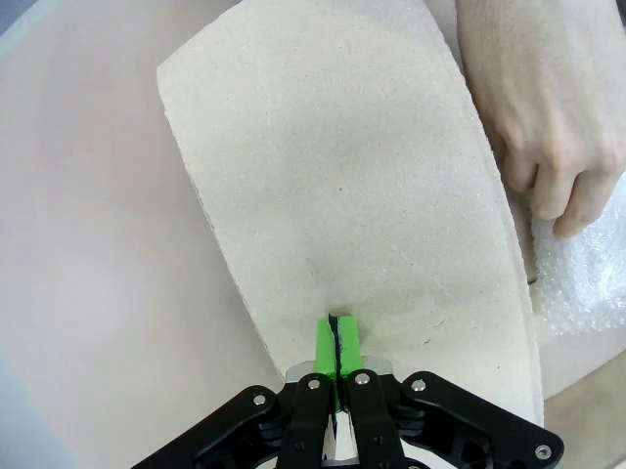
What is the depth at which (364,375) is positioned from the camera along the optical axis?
4.14 inches

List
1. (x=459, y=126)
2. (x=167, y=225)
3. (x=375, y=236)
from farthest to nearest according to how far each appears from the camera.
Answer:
1. (x=167, y=225)
2. (x=375, y=236)
3. (x=459, y=126)

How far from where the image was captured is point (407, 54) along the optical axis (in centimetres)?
11.6

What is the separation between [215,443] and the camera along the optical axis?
0.080 m

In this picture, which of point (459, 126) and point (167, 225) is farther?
point (167, 225)

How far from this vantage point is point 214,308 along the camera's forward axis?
251 millimetres

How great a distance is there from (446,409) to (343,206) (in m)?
0.085

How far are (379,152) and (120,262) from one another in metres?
0.219

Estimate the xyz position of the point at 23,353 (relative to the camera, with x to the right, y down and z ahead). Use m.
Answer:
(-0.319, 0.127, 0.284)

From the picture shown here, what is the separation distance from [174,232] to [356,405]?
7.68 inches

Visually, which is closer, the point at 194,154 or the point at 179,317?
the point at 194,154

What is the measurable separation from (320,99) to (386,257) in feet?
0.224

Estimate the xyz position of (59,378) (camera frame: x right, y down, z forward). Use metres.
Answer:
(-0.265, 0.147, 0.284)

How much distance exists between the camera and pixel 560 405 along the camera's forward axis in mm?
230

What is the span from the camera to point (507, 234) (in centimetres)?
12.3

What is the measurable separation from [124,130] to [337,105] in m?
0.183

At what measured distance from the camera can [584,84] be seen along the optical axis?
106 mm

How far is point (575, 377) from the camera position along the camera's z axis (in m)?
0.239

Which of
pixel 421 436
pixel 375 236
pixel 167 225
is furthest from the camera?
pixel 167 225

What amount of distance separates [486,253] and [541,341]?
176mm

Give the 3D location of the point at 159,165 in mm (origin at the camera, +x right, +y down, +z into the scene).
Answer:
(-108, -53, 234)

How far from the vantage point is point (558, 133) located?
0.404 ft

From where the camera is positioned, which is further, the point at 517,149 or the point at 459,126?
the point at 517,149
